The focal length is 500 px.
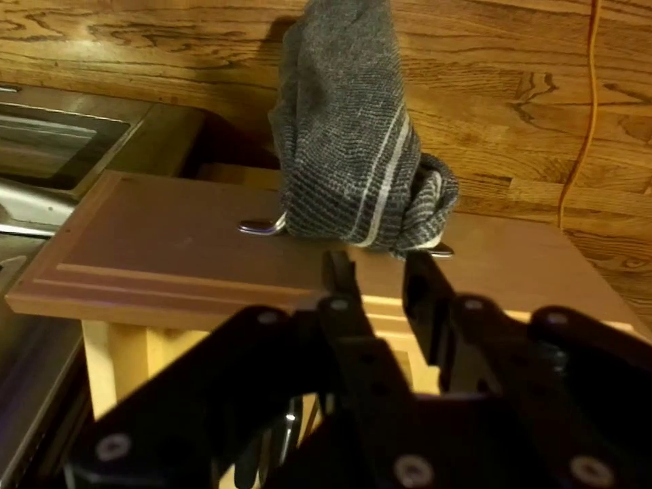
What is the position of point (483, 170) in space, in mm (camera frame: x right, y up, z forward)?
(329, 157, 1079)

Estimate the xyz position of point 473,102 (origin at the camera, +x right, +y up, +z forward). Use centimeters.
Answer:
(29.1, 28.2, 101.3)

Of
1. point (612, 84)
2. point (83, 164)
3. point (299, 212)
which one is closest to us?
point (299, 212)

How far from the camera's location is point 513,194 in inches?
43.60

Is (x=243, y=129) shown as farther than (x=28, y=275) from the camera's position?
Yes

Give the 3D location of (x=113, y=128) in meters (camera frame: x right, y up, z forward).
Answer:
(-0.394, 0.216, 0.897)

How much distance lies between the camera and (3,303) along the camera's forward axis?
1.470ft

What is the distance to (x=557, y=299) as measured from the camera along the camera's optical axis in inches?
10.86

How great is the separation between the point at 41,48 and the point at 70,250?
92.0 cm

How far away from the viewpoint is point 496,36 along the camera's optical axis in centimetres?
95.6

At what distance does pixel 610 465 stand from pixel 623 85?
1.12 m

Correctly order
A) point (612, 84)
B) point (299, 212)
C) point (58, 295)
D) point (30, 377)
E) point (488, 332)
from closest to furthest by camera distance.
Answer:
point (488, 332)
point (58, 295)
point (299, 212)
point (30, 377)
point (612, 84)

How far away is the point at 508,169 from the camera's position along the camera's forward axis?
1082 millimetres

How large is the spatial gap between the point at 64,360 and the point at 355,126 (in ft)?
1.06

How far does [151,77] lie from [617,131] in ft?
3.09

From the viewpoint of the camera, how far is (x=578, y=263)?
316 millimetres

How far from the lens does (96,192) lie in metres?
0.29

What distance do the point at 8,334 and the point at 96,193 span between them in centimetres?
22.0

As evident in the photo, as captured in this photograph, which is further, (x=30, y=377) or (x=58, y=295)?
(x=30, y=377)

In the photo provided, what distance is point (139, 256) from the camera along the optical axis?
247 millimetres

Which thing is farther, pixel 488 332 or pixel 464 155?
pixel 464 155

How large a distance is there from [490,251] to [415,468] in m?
0.26

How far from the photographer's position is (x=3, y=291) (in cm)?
46.1
